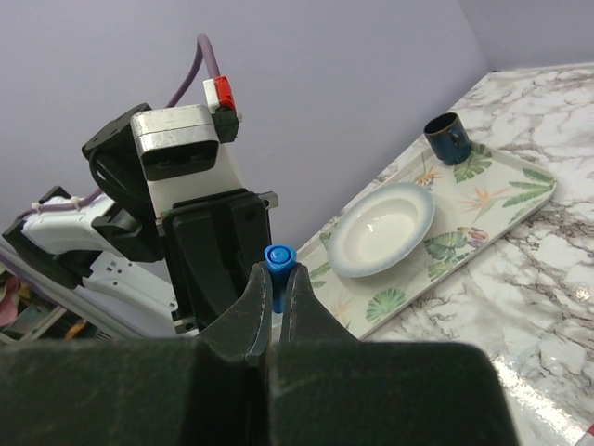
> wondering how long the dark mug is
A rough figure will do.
I'd guess 95 mm.
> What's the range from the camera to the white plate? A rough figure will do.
Estimated at 663 mm.
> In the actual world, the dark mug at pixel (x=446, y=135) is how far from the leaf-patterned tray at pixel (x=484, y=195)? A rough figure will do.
Somewhere around 129 mm.
